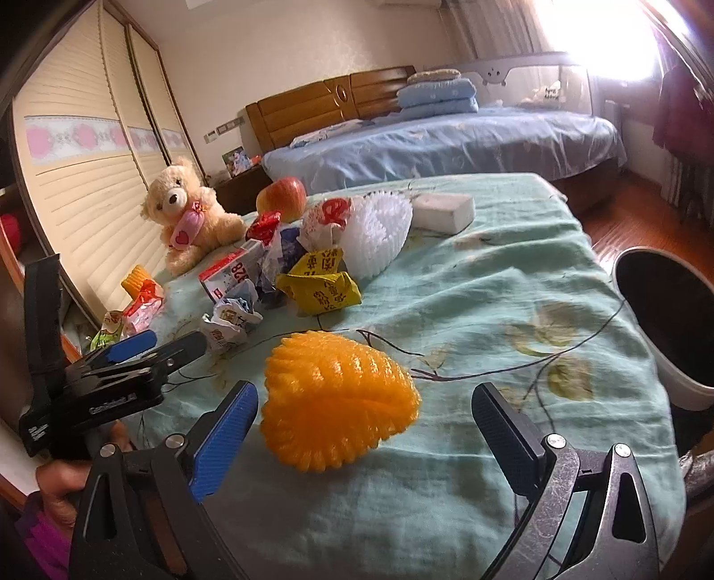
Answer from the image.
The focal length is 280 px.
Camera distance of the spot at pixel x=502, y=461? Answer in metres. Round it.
0.08 metres
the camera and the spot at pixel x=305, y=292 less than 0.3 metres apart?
Yes
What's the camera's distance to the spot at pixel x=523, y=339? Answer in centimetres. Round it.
16 centimetres
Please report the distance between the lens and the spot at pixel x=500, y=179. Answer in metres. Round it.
0.37 metres
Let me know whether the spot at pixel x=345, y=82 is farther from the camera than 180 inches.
No
